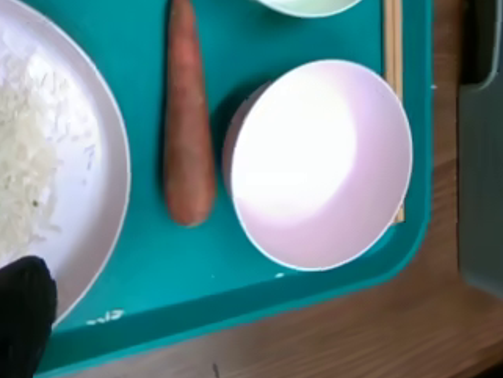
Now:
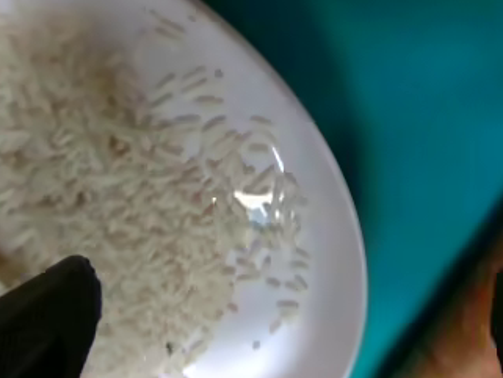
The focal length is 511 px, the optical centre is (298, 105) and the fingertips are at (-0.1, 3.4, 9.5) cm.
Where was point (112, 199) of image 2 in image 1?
out of view
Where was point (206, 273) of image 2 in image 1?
[37, 144]
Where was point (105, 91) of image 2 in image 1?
out of view
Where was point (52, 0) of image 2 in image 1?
out of view
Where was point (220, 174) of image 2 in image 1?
[22, 82]
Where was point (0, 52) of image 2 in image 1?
out of view
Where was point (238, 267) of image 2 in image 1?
[53, 135]
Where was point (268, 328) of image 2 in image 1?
[86, 168]
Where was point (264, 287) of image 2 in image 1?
[72, 143]
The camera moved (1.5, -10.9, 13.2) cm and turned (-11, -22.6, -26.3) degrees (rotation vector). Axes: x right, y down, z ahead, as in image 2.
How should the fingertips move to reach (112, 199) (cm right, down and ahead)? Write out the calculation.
Match in image 1: out of view, so can't triangulate
Estimated depth ≈ 12.4 cm
Right of the camera = (x − centre x) × depth / focal length = (112 − 298) × 12.4 / 511 = -4.5 cm
Down from the camera = (y − centre y) × depth / focal length = (199 − 105) × 12.4 / 511 = 2.3 cm
From the fingertips = (right, down, depth) − fingertips = (-4.5, 2.3, 12.4) − (-0.1, 3.4, 9.5) = (-4.4, -1.1, 2.9) cm
If I closed now, would that point be between the fingertips? no
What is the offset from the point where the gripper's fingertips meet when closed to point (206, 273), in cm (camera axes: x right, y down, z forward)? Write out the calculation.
Match in image 1: (37, 144)
Lens distortion: small
Without the rotation = (37, 144) rotated by (11, 22.6, 26.3) degrees = (280, -18)
Parallax in y = -18 − 273 = -291 px
Pixels from centre = -18 − 105 = -123 px
Depth = (focal length × move down − pixels from centre × move ahead) / parallax = (511 × (-10.9) − (-123) × 13.2) / (-291) = (-5569.9 − (-1623.6)) / (-291) = -3946.3 / (-291) = 13.6 cm
Right of the camera = (x − centre x) × depth / focal length = (206 − 298) × 13.6 / 511 = -2.4 cm
Down from the camera = (y − centre y) × depth / focal length = (273 − 105) × 13.6 / 511 = 4.5 cm
From the fingertips = (right, down, depth) − fingertips = (-2.4, 4.5, 13.6) − (-0.1, 3.4, 9.5) = (-2.3, 1.1, 4.1) cm
If I closed now, would that point be between the fingertips? no
